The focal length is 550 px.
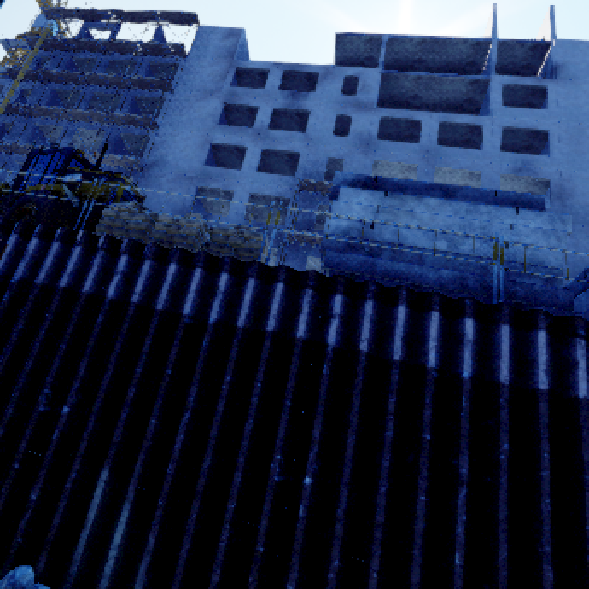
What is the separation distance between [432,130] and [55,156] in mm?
30250

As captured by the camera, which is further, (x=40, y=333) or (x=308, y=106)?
(x=308, y=106)

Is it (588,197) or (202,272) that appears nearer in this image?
(202,272)

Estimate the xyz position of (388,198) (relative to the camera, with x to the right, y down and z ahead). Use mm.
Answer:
(1792, -1952, 11091)

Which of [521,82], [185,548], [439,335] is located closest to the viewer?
[185,548]

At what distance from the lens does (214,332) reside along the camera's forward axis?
31.1 ft

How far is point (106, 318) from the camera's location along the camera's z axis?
9628 mm

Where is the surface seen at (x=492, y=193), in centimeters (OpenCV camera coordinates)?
(390, -214, 1172)

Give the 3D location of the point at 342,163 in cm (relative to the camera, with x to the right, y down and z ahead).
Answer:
(343, -991, 4067)

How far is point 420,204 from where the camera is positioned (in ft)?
36.2

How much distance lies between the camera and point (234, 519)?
8453 millimetres

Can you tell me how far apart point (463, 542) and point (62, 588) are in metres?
5.52

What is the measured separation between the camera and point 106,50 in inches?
1668

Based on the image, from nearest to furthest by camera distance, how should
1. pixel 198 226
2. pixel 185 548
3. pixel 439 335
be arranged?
1. pixel 185 548
2. pixel 439 335
3. pixel 198 226

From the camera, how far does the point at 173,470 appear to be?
8658 mm

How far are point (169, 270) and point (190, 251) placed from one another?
1.85 ft

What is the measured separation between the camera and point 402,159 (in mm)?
38800

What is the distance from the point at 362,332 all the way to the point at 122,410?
4100 mm

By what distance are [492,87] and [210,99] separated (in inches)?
824

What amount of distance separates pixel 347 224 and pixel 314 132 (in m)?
31.1

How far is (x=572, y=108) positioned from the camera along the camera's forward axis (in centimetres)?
3973

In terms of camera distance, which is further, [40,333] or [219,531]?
[40,333]

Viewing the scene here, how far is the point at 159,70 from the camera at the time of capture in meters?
45.5
